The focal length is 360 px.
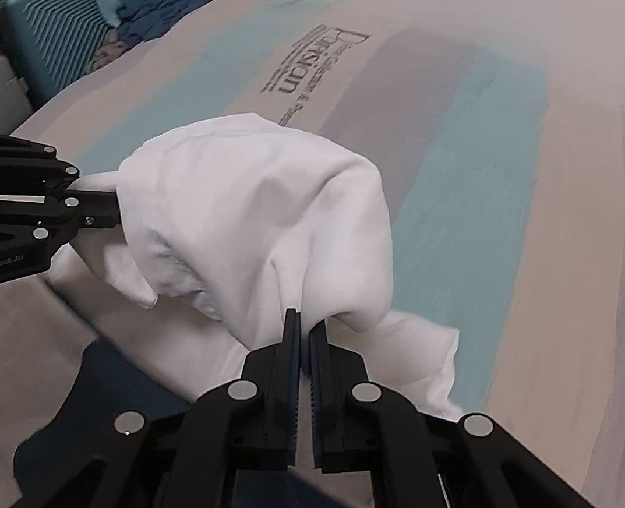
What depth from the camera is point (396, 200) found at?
0.365 meters

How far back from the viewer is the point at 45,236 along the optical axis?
13.3cm

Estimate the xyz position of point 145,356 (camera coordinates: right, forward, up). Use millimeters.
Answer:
(-139, 269, -88)

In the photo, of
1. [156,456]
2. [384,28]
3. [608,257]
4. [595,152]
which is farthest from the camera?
[384,28]

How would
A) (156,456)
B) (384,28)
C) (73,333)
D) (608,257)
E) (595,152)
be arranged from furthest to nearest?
1. (384,28)
2. (595,152)
3. (608,257)
4. (73,333)
5. (156,456)

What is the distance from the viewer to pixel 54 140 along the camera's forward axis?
0.453 meters

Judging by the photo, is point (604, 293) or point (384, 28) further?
point (384, 28)

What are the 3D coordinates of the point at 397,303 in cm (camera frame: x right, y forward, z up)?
(7.5, 30.8, -4.4)

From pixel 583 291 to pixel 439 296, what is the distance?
17.5 centimetres

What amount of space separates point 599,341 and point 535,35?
536mm

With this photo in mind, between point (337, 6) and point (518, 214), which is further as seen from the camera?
point (337, 6)

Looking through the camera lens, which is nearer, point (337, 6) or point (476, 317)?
point (476, 317)

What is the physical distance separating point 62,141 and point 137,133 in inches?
5.98

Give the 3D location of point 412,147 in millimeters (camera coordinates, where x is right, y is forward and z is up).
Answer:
(121, 406, 127)

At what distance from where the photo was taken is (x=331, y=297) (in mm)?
119

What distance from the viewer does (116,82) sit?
531 mm

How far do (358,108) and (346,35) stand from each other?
196 mm

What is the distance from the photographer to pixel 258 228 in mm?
146

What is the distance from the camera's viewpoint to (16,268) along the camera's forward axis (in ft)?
0.400

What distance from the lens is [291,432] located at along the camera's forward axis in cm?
7.3

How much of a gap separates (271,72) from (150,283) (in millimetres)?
432

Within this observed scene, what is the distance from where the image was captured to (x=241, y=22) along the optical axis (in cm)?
58.0

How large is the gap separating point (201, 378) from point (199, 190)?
17.3 cm
